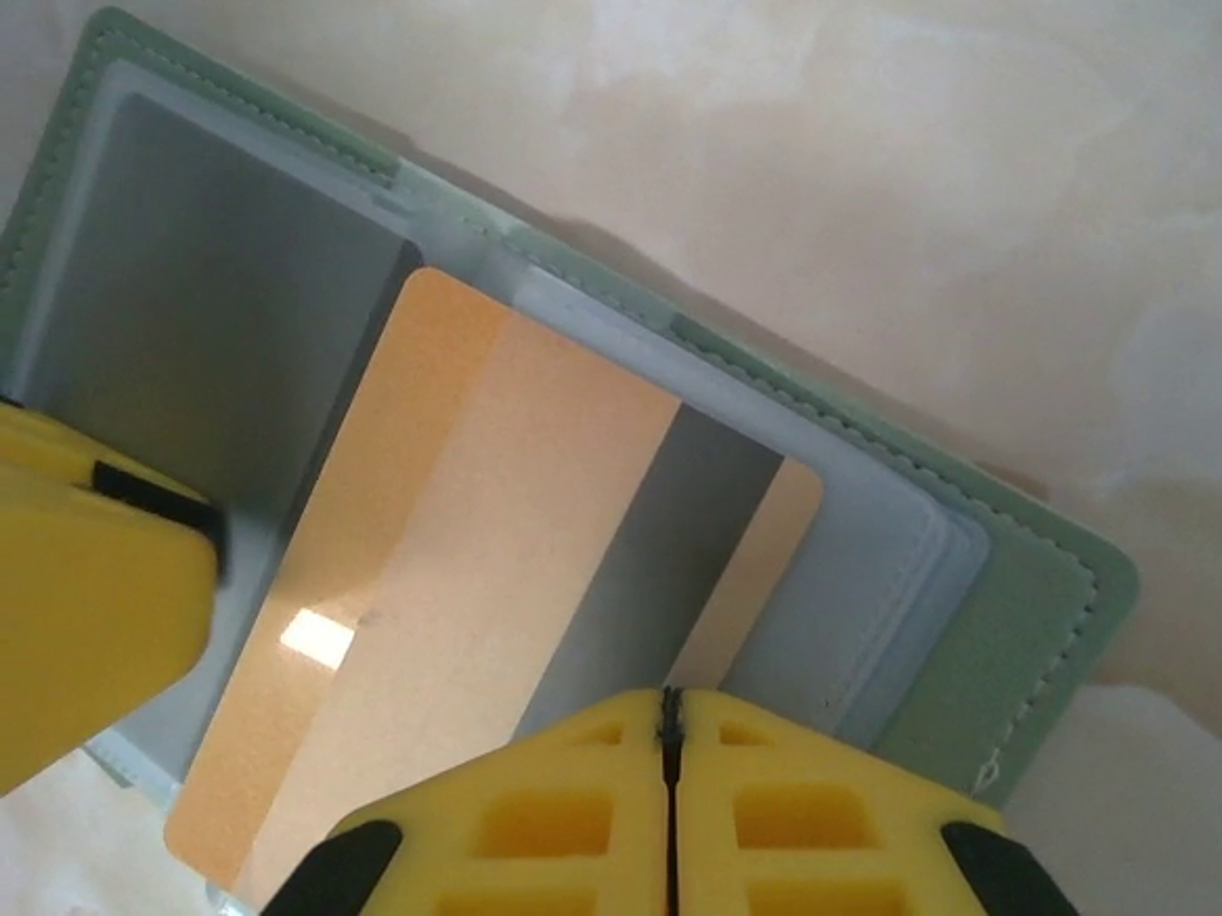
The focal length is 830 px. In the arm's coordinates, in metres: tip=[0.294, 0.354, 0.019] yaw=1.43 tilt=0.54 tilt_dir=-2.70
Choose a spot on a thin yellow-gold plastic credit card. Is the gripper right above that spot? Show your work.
Thin yellow-gold plastic credit card: at (451, 539)
Where the gripper would land: (699, 707)
Gap right in the image ≈ -0.027 m
Gap up in the image ≈ 0.021 m
Image right, in the arm's axes = (cos(yaw), sin(yaw)) = (cos(1.43), sin(1.43)) = (0.140, 0.990)
Image up, in the arm's axes = (-sin(yaw), cos(yaw)) = (-0.990, 0.140)
Move = gap right × image right + gap up × image up = -0.027 × (0.140, 0.990) + 0.021 × (-0.990, 0.140) = (-0.025, -0.024) m
Goal = tip + move = (0.294, 0.354) + (-0.025, -0.024) = (0.269, 0.330) m
Length of the move = √((-0.025)² + (-0.024)²) = 0.035 m
Lined up (within 0.02 m)? 0.035 ≥ 0.02, so no
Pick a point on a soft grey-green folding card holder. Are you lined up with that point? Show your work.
Soft grey-green folding card holder: at (1032, 613)
Where the gripper would land: (699, 707)
Gap right in the image ≈ 0.037 m
Gap up in the image ≈ 0.014 m
Image right, in the arm's axes = (cos(yaw), sin(yaw)) = (cos(1.43), sin(1.43)) = (0.140, 0.990)
Image up, in the arm's axes = (-sin(yaw), cos(yaw)) = (-0.990, 0.140)
Move = gap right × image right + gap up × image up = 0.037 × (0.140, 0.990) + 0.014 × (-0.990, 0.140) = (-0.009, 0.039) m
Goal = tip + move = (0.294, 0.354) + (-0.009, 0.039) = (0.285, 0.393) m
Length of the move = √((-0.009)² + 0.039²) = 0.040 m
Lined up (within 0.02 m)? 0.040 ≥ 0.02, so no
